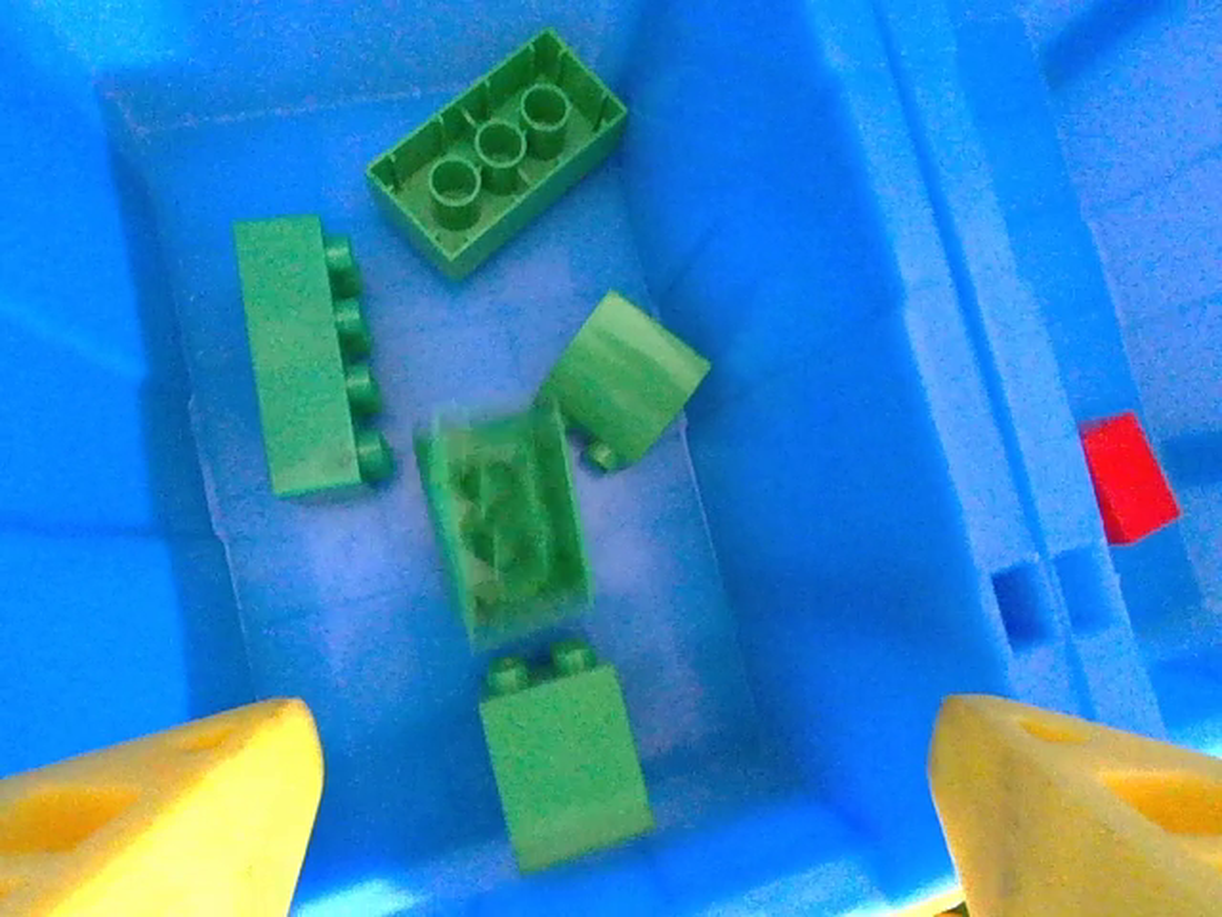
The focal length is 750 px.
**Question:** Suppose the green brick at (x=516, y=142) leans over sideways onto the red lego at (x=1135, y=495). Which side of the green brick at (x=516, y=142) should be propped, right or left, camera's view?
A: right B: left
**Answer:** A

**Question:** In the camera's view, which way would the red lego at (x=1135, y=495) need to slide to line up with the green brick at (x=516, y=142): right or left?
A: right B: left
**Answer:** B

